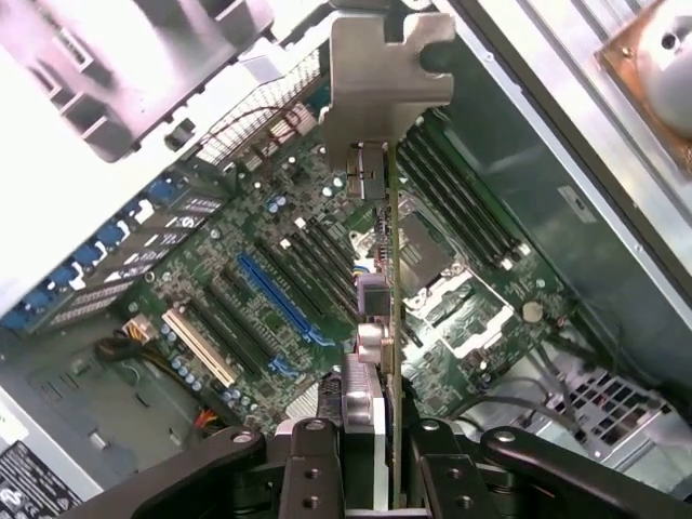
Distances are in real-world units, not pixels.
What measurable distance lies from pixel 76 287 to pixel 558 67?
44.5 centimetres

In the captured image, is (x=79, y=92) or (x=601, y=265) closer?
(x=601, y=265)

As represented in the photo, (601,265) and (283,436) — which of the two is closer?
(283,436)

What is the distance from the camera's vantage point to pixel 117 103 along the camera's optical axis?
1.250 ft

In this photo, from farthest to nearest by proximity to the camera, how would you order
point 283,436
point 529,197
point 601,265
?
point 529,197 → point 601,265 → point 283,436

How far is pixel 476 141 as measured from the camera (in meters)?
0.34

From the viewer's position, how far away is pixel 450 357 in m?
0.39

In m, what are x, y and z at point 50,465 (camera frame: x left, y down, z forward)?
(0.171, 0.117, 0.244)

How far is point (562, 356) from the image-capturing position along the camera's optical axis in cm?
41.3

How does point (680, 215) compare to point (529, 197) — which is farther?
point (680, 215)

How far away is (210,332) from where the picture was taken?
0.39m

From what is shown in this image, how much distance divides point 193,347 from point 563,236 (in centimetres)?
31.8

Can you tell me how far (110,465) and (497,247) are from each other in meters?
0.34

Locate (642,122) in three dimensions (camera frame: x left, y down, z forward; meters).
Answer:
(-0.287, -0.137, 0.406)

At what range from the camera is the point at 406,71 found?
9.3cm

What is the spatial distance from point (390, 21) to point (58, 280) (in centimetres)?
25.8

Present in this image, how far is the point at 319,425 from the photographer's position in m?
0.11

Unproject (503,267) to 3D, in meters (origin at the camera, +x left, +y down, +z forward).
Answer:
(-0.140, 0.003, 0.376)

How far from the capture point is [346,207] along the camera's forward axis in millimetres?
379

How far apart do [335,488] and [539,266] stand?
0.36m

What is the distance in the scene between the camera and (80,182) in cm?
38.8

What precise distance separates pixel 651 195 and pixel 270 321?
0.38 m

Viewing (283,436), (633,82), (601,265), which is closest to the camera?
(283,436)
